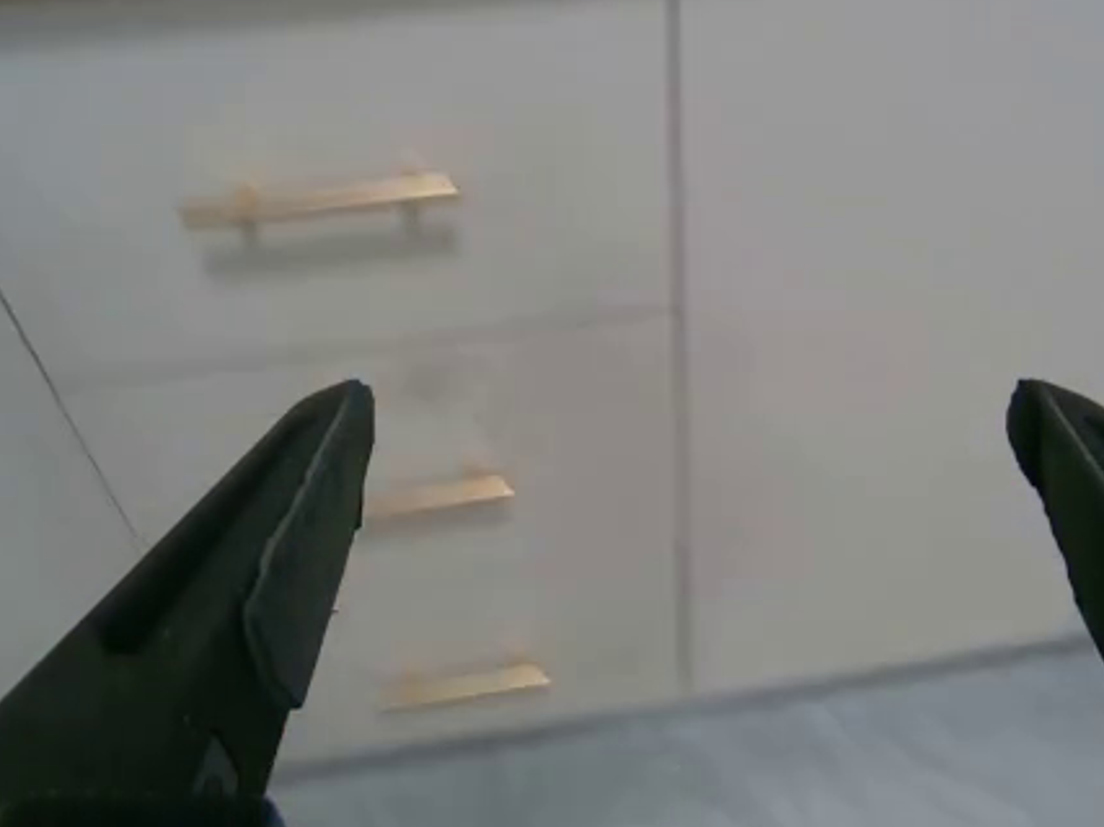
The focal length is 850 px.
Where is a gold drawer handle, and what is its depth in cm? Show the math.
Position in the image: (445, 691)
Edges: (387, 695), (546, 676)
Span in the image = √((546 − 387)² + (695 − 676)²) = 160 px
Actual span ≈ 15.1 cm
Distance = focal length × actual span ÷ span in the image = 850 × 15.1 ÷ 160 = 80.2 cm
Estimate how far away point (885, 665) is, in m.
0.974
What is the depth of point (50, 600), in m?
0.650
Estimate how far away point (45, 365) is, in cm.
52.8
